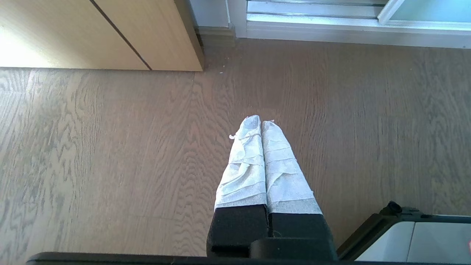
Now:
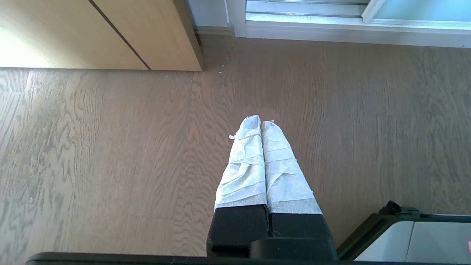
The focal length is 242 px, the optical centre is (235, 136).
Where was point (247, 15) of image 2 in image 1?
[248, 16]
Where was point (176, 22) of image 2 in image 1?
[177, 22]
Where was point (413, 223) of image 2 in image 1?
[413, 224]
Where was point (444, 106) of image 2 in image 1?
[445, 107]
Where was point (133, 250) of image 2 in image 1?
[133, 250]
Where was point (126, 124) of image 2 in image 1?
[127, 124]
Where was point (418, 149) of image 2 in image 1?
[419, 150]
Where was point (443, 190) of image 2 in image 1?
[444, 191]
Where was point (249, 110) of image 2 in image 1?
[249, 111]
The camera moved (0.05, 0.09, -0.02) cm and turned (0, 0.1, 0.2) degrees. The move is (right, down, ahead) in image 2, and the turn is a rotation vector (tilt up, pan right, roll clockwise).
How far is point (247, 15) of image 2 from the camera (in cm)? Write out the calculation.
Match in image 1: (248, 16)
Lens distortion: small
Without the rotation = (248, 16) rotated by (0, -0.1, -0.2) degrees = (247, 16)
Shift in y = 16 - 15 = 1 px, too small to triangulate
Estimated depth: about 67.4 cm
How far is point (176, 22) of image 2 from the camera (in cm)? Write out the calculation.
Match in image 1: (177, 22)
Lens distortion: small
Without the rotation = (177, 22) rotated by (0, -0.1, -0.2) degrees = (176, 22)
Shift in x = 176 - 176 = 0 px, too small to triangulate
Estimated depth: about 48.9 cm
